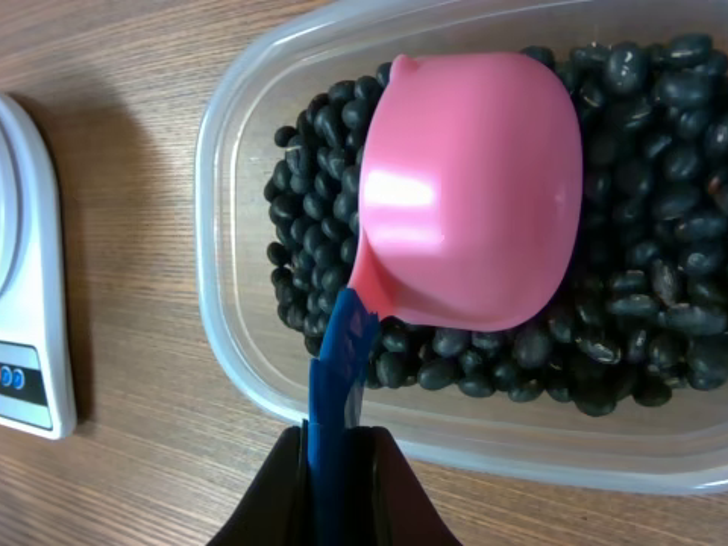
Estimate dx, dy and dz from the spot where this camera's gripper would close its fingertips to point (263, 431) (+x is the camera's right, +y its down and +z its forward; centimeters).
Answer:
(-4.5, 4.4, 14.6)

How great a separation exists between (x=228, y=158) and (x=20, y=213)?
195 mm

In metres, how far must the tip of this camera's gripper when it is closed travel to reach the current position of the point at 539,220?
0.067

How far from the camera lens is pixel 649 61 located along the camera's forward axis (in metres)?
0.121

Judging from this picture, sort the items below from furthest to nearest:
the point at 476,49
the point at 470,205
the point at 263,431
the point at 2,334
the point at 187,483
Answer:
the point at 2,334
the point at 187,483
the point at 263,431
the point at 476,49
the point at 470,205

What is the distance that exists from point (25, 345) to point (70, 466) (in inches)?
3.53

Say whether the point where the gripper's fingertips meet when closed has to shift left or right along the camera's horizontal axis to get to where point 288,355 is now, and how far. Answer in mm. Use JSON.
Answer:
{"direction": "left", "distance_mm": 19}

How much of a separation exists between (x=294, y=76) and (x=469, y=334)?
0.090m

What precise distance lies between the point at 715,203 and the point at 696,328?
0.030 m

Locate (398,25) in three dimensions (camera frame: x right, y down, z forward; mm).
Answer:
(9, -63, 125)

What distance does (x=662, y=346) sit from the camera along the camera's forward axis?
0.121m

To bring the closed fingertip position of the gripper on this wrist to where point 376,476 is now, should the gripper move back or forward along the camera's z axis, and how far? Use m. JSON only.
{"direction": "back", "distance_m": 0.022}

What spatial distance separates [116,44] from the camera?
0.262m

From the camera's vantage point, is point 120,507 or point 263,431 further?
point 120,507

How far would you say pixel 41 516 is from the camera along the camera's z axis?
332 mm

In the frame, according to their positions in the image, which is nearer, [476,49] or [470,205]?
[470,205]

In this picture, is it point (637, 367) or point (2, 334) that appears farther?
point (2, 334)

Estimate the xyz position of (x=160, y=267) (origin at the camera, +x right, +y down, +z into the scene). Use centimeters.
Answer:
(-11.1, -0.3, 26.2)

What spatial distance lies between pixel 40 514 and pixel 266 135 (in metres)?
0.341

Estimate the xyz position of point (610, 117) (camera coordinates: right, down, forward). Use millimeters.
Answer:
(62, -39, 125)

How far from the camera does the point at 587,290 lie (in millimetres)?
129

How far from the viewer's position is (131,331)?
27.6 centimetres

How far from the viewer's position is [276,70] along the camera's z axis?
0.141 meters

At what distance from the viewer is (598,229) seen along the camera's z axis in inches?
5.06

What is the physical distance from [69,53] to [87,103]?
1.34 inches

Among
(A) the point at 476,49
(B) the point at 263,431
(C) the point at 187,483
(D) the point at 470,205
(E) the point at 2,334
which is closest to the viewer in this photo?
(D) the point at 470,205

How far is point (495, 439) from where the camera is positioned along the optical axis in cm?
12.5
